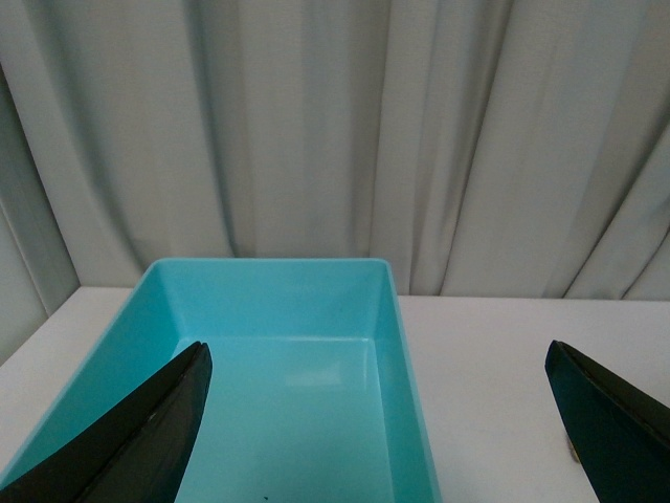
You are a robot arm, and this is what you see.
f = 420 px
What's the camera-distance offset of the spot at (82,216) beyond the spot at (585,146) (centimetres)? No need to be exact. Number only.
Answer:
8
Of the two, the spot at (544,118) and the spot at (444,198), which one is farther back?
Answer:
spot at (444,198)
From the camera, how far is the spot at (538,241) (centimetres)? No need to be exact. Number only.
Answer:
48
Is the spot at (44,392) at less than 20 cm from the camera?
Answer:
nope
